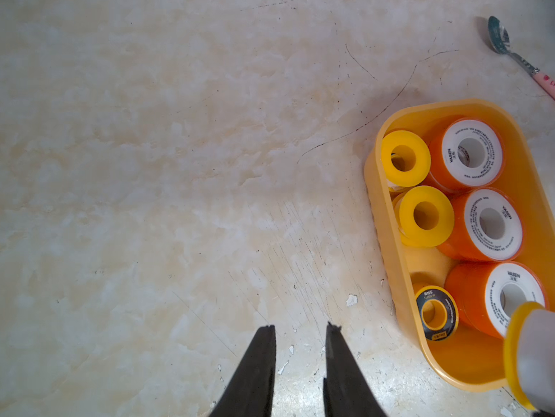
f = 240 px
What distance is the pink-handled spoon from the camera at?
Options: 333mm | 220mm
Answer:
333mm
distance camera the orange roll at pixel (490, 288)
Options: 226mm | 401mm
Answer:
226mm
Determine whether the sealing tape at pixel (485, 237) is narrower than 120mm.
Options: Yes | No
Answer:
Yes
